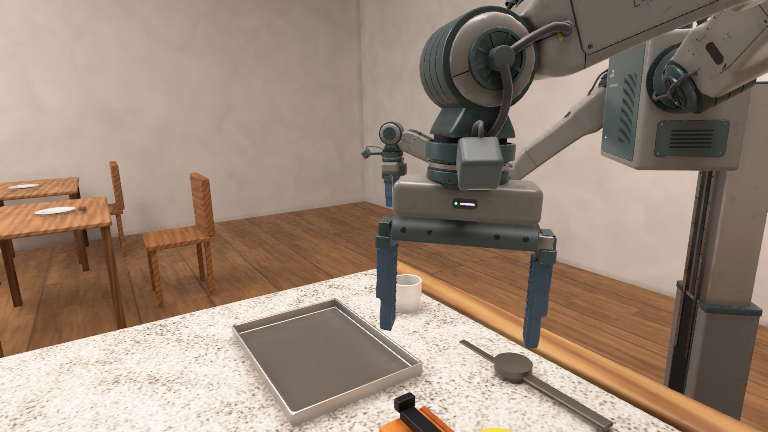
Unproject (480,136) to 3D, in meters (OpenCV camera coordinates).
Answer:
(0.056, -0.046, 0.260)

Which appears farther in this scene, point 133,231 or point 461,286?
point 133,231

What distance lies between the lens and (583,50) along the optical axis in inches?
12.60

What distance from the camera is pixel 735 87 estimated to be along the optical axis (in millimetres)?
658

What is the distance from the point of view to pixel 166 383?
82.2 centimetres

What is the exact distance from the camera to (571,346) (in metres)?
0.905

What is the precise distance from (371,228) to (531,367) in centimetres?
446.5

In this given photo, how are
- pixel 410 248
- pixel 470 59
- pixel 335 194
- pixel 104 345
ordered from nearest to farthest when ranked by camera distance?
pixel 470 59 → pixel 104 345 → pixel 410 248 → pixel 335 194

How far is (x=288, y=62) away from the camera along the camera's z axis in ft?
19.008

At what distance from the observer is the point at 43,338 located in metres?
2.803

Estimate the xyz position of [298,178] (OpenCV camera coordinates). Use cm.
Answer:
(-118.4, -51.9, 616.8)

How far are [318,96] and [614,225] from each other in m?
4.119

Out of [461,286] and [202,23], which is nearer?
[461,286]

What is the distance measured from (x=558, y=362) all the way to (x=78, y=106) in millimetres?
5402

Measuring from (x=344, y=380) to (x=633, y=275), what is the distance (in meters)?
3.327

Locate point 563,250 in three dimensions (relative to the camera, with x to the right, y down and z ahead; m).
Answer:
(1.597, 0.307, 3.965)

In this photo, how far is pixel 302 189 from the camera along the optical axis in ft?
20.444

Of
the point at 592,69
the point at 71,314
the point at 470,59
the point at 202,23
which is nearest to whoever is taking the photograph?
the point at 470,59

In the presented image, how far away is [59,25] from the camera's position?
4.473 meters

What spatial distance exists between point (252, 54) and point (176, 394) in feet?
17.814

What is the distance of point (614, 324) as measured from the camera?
9.359 feet

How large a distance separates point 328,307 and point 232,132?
4.964 metres
